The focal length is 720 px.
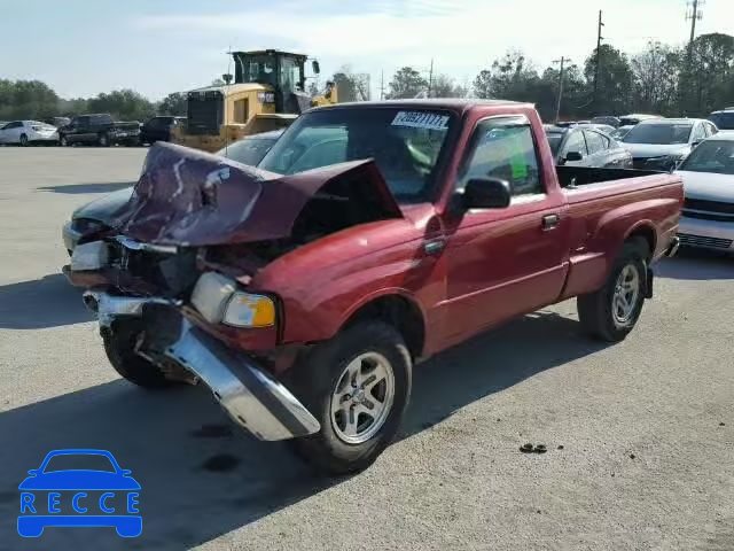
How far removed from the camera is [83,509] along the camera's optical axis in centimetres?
364

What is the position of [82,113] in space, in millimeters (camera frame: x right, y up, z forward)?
(-27292, 15541, 69312)

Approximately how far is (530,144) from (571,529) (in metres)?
2.80

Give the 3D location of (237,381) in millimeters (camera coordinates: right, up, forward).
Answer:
(-595, -489, 3338)

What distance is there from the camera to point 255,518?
3.55 m

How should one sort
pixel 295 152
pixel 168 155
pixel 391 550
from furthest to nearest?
pixel 295 152 → pixel 168 155 → pixel 391 550

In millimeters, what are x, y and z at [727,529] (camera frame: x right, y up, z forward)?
(1732, -1219, 3475)

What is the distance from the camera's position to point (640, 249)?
632cm

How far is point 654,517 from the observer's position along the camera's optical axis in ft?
11.7

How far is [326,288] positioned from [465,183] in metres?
1.41

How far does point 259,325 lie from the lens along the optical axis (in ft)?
11.2

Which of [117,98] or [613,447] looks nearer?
[613,447]

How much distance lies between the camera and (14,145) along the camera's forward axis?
141 feet

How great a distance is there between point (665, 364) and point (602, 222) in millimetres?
1255

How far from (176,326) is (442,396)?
2159mm

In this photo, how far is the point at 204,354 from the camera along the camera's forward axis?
11.3 ft

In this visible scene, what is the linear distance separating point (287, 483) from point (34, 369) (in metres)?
2.71

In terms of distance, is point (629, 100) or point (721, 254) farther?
point (629, 100)

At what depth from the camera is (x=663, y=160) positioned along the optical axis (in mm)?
14562

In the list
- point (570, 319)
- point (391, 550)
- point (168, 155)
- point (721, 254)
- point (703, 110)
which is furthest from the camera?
point (703, 110)

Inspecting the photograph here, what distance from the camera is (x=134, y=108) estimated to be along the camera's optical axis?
68.7 metres

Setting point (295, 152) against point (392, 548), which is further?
point (295, 152)

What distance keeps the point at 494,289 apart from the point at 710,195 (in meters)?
6.63
